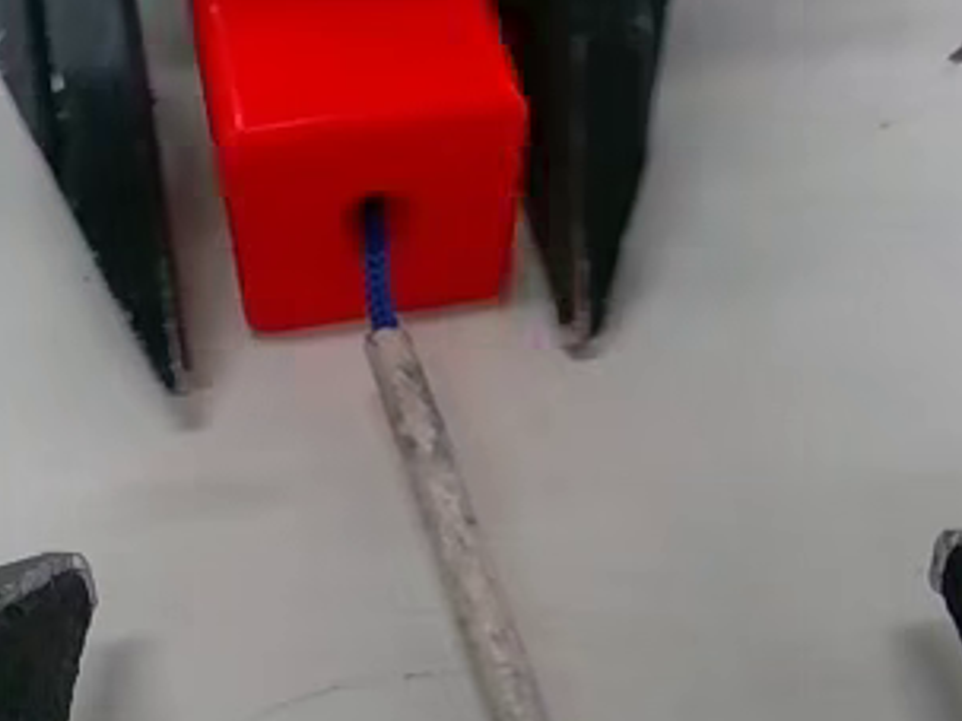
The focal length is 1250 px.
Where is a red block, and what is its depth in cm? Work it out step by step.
Location: (357, 74)
Edge pixels: (215, 139), (520, 91)
Apparent size = √((520 - 215)² + (139 - 91)²) = 309 px
Physical size ≈ 2.8 cm
Depth = focal length · physical size / apparent size = 1250 · 2.8 / 309 = 11.3 cm
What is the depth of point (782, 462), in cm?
12.6
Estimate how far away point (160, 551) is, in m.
0.12
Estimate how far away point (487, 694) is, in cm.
11.3
